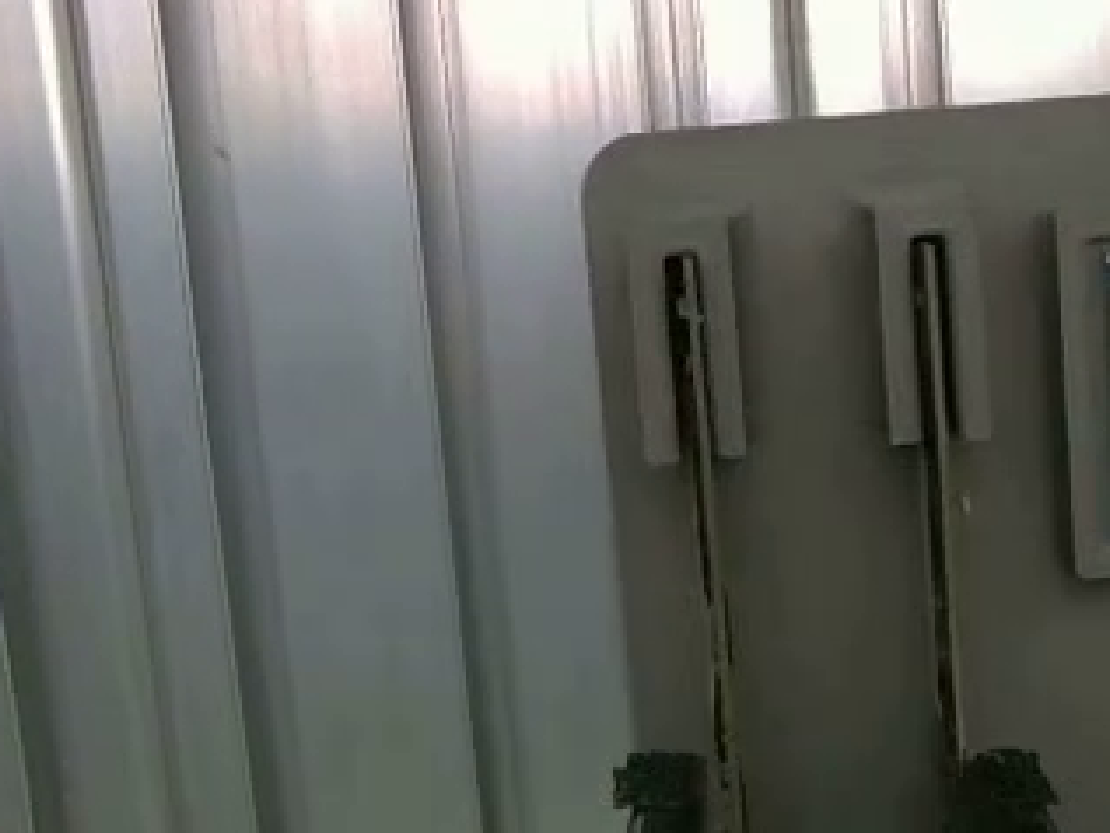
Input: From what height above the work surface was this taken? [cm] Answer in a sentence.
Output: The camera is at 22.8 cm.
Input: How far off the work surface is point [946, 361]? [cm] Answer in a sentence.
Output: Its height is 2.9 cm.
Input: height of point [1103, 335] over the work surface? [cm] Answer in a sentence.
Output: It's 1.8 cm up.
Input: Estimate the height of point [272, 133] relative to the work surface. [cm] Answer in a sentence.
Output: Its height is 0.0 cm.
